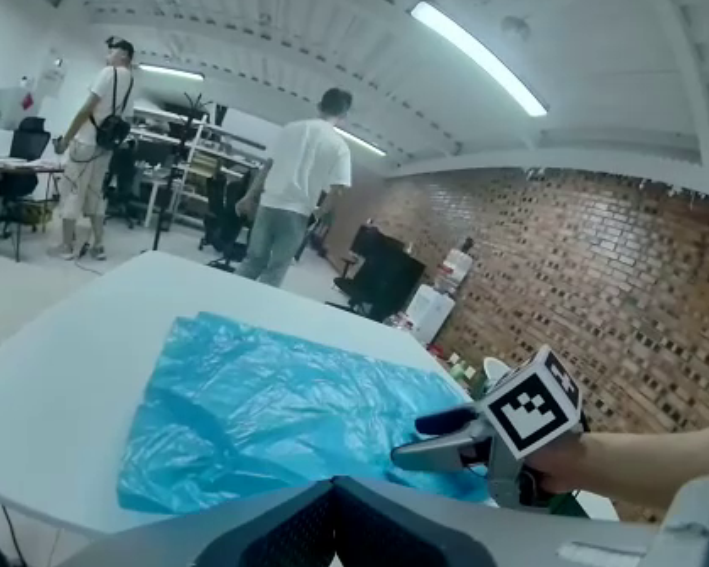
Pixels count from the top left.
[request] What's the depth to pixel x=280, y=398? No need to be exact.
[reply] 0.3 metres
[request] Depth-wise, pixel x=528, y=346 or pixel x=97, y=339: which comes first?
[reply] pixel x=97, y=339
[request] camera to pixel x=349, y=425 distance pls
No need to be exact.
[reply] 0.3 metres
[request] camera to pixel x=303, y=131 distance pls
No need to be exact.
[reply] 1.5 metres
[request] Of pixel x=208, y=190 and pixel x=466, y=259, which one is farther from the camera?
[reply] pixel x=208, y=190
[request] Pixel x=280, y=398 to pixel x=303, y=131, how far? No need to be exact.
[reply] 1.6 metres
[request] How far is pixel x=349, y=425 located from pixel x=208, y=190? No need to be exact.
[reply] 3.4 metres
